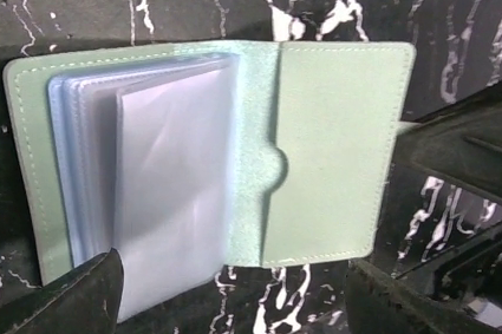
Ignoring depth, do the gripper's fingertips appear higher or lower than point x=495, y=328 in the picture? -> Higher
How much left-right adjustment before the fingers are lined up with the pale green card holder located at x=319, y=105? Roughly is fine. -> Right 4 cm
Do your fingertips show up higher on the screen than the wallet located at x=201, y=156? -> No
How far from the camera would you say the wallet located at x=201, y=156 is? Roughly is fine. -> 18 cm
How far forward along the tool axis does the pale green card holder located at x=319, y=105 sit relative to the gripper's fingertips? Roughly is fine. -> 7 cm
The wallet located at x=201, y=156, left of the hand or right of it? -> Left
